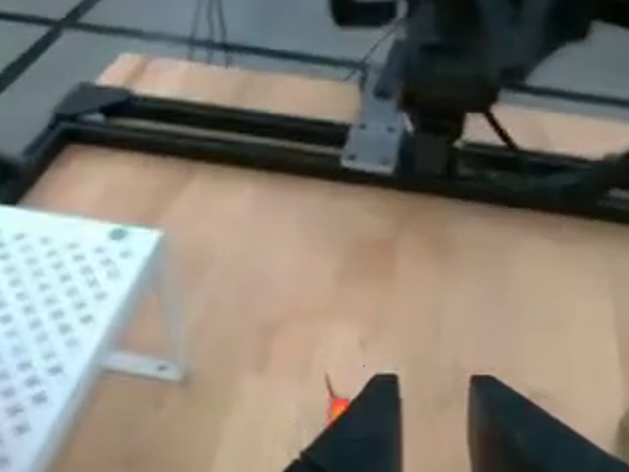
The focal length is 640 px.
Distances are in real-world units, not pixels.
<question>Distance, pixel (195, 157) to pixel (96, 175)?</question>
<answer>approx 0.095 m</answer>
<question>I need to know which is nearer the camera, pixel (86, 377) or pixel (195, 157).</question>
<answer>Pixel (86, 377) is nearer.</answer>
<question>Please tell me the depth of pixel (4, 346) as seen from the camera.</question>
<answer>Roughly 0.323 m.</answer>
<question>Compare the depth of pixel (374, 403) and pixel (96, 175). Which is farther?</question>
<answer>Pixel (96, 175) is farther.</answer>
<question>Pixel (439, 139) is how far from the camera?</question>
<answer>Approximately 0.607 m.</answer>
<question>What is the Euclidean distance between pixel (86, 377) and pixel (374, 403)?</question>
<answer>It comes to 0.256 m.</answer>
